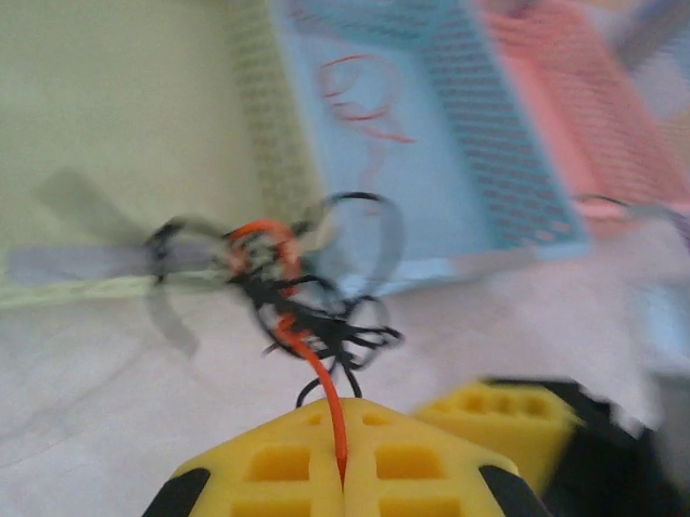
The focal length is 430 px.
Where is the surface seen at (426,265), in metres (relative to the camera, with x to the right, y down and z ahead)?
(0.047, 0.004, 0.245)

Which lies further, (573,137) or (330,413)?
(573,137)

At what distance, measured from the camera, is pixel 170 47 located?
13.31 inches

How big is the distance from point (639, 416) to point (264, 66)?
0.43 m

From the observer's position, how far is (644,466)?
0.458 feet

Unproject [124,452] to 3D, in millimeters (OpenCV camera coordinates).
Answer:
(-115, 101, 217)

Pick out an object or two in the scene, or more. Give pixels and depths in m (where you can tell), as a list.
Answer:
- green basket [128,118]: 0.296 m
- red-orange cable [324,378]

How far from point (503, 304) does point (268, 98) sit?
0.26 m

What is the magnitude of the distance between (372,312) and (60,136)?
241 mm

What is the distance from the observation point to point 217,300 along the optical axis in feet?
0.89

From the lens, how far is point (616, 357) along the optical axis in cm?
40.5

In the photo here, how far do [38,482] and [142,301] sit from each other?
3.95 inches

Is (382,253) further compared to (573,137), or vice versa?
(573,137)

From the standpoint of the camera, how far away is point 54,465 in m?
0.20

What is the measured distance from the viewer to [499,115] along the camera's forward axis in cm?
38.3

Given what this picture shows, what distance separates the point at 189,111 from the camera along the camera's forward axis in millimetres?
318

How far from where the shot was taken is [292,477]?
7.2 centimetres

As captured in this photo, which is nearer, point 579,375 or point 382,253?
point 382,253
